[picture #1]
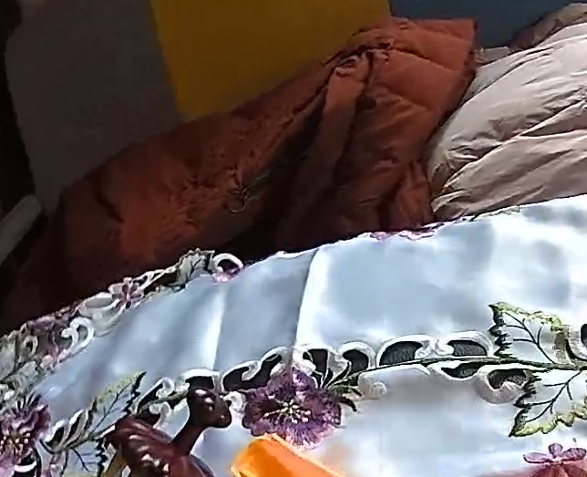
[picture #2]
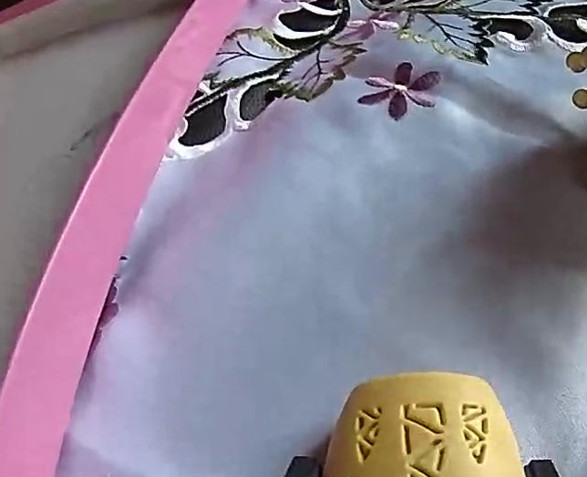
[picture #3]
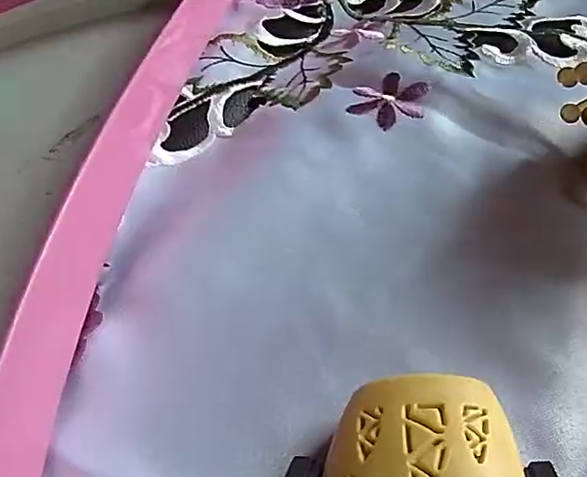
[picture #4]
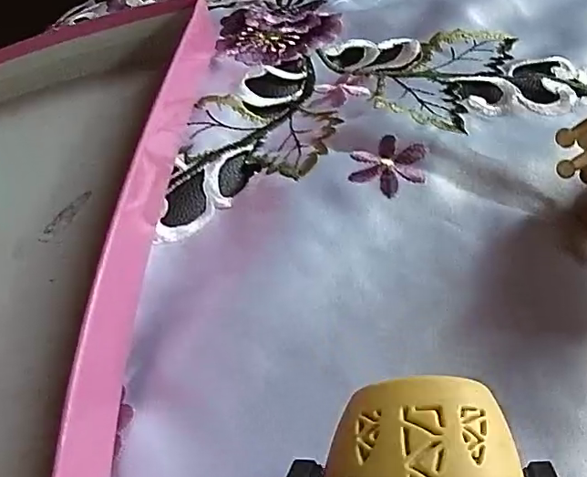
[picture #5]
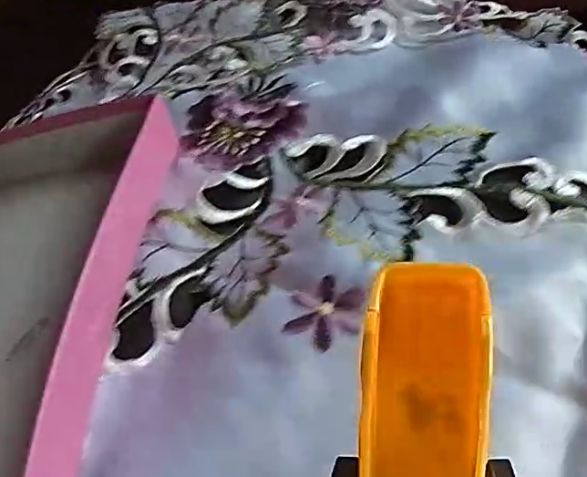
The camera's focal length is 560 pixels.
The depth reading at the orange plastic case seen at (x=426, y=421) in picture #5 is 100 mm.
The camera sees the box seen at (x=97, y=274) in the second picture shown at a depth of 154 mm.
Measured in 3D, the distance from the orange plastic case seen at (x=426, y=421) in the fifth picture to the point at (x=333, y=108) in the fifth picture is 200 mm.
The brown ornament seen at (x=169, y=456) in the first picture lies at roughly 232 mm from the camera.
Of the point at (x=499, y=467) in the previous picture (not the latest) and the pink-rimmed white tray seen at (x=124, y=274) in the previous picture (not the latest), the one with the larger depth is the pink-rimmed white tray seen at (x=124, y=274) in the previous picture (not the latest).
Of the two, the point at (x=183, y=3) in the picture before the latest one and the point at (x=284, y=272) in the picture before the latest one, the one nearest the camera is the point at (x=284, y=272) in the picture before the latest one.
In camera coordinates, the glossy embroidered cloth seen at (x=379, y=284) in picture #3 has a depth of 149 mm.
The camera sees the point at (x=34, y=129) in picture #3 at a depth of 225 mm.
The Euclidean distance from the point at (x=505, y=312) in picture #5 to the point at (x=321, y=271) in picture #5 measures 67 mm.
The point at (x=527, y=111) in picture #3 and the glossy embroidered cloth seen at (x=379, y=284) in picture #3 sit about 90 mm from each other.
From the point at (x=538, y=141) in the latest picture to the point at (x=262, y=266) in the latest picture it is 134 mm.
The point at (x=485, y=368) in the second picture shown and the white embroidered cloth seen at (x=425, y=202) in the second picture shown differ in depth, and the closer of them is the point at (x=485, y=368) in the second picture shown.
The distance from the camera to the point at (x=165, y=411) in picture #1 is 326 mm.
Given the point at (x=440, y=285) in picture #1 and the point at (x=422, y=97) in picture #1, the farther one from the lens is the point at (x=422, y=97) in picture #1.
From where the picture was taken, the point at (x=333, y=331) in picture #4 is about 160 mm away.
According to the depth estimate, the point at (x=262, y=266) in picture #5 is 212 mm from the camera.
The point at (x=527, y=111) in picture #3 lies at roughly 184 mm from the camera.
